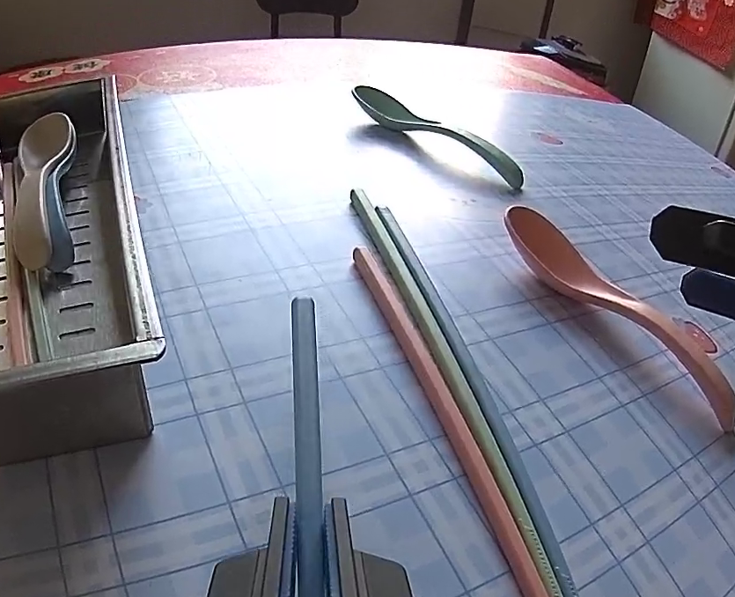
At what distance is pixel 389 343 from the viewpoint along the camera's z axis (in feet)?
0.668

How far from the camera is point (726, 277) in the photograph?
0.220 meters

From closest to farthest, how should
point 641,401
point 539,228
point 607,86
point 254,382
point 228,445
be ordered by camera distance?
point 228,445
point 254,382
point 641,401
point 539,228
point 607,86

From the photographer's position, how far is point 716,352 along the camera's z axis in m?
0.242

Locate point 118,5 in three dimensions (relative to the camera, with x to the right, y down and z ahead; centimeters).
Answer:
(-54.5, -70.5, 103.5)

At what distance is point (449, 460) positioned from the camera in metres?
0.165

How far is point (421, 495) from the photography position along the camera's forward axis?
0.153m

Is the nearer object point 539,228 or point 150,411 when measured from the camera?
point 150,411

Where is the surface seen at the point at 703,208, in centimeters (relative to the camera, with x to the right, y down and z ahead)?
(29.6, -8.8, 40.8)

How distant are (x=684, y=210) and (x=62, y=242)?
0.239m

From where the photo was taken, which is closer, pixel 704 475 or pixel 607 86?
pixel 704 475

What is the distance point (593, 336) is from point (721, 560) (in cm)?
11.3

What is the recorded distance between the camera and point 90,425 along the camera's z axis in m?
0.139

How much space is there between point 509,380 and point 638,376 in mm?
67

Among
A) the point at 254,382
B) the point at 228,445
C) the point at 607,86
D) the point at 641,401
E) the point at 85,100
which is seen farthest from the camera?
the point at 607,86

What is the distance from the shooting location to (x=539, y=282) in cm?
25.6

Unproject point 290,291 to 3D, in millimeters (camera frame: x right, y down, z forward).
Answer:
(-31, -3, 220)

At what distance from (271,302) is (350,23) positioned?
1370 millimetres

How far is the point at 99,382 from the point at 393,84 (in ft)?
1.442

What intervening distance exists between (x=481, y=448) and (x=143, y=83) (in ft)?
1.417

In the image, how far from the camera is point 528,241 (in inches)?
9.93

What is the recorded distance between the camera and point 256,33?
1246 millimetres

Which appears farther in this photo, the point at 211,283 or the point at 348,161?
the point at 348,161
